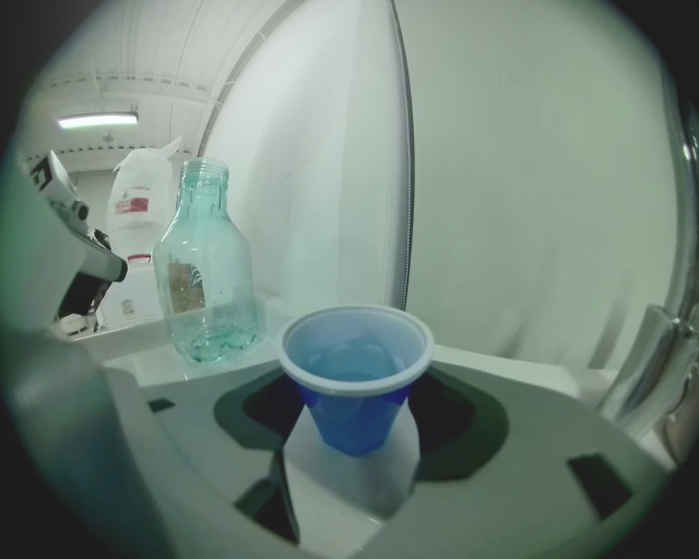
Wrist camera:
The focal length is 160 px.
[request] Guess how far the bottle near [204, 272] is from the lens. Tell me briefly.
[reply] Maybe 13.9 cm.
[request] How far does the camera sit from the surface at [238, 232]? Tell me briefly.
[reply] Roughly 17.5 cm.
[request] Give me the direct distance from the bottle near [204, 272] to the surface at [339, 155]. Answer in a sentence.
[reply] I get 19.4 cm.
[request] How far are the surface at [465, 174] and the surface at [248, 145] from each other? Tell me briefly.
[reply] Roughly 52.1 cm.
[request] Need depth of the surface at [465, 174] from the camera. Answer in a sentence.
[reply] It's roughly 20.0 cm from the lens.
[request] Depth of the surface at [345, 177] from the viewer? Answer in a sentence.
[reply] The depth is 16.2 cm.
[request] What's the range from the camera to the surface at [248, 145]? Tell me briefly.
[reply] Close to 33.3 cm.
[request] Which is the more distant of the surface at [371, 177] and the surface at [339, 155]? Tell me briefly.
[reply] The surface at [371, 177], I'd say.
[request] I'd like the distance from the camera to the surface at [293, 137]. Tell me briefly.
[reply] Around 20.7 cm.
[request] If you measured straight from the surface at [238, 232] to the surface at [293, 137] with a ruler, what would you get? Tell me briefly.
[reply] About 17.8 cm apart.
